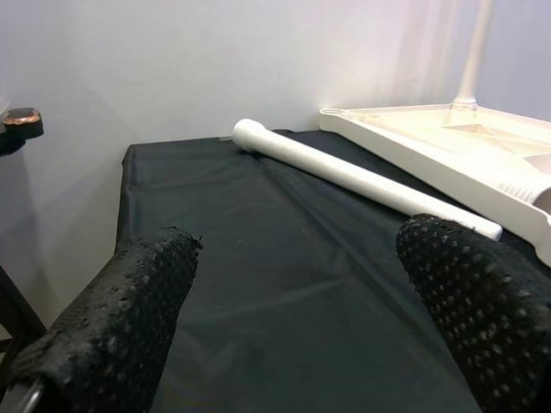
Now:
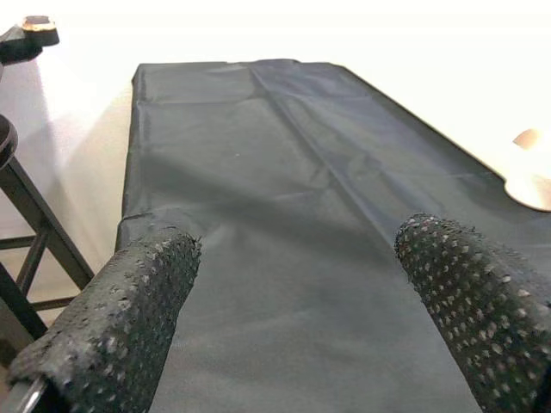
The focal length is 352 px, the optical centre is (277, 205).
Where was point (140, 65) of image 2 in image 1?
[131, 146]
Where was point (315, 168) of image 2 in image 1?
[332, 252]
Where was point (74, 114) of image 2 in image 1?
[60, 201]
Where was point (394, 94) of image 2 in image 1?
[397, 159]
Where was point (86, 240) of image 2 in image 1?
hidden
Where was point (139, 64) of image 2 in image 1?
[130, 145]
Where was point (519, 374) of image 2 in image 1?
on the gripper
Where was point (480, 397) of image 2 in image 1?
on the gripper
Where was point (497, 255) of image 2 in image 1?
on the gripper
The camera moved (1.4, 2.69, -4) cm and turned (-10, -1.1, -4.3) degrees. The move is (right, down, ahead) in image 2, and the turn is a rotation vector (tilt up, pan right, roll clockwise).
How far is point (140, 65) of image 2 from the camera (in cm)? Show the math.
Match in image 1: (131, 146)
Lens distortion: small
Without the rotation = (131, 146) rotated by (10, 1.1, 4.3) degrees = (139, 70)
Disparity in y = 70 - 65 = 5 px, too small to triangulate
Depth by eye ≈ 57.2 cm
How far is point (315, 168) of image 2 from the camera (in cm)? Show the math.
Match in image 1: (332, 252)
Lens distortion: small
Without the rotation = (332, 252) rotated by (10, 1.1, 4.3) degrees = (337, 195)
Disparity in y = 195 - 168 = 27 px
Pixels from centre = 195 - 205 = -10 px
Depth = (focal length * move down - pixels from centre * move ahead) / disparity = (352 * 2.69 - (-10) * (-4)) / 27 = (946.88 - 40) / 27 = 906.88 / 27 = 33.6 cm
